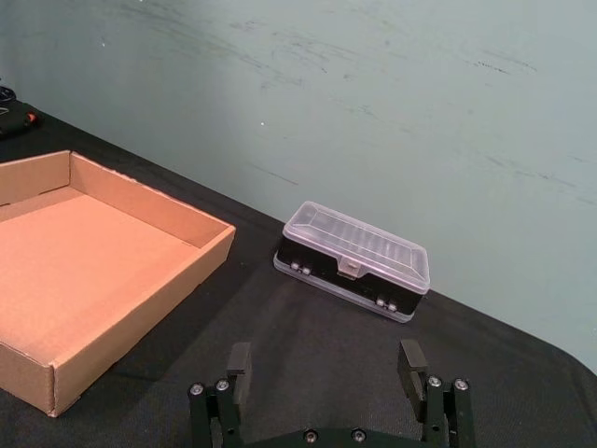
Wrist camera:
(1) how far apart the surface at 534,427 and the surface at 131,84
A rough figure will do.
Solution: They're about 35 inches apart.
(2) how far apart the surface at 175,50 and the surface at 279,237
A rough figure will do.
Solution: They're about 20 inches apart.
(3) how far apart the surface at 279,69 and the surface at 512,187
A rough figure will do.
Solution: They're about 18 inches apart.
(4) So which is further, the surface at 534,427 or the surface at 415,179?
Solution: The surface at 415,179.
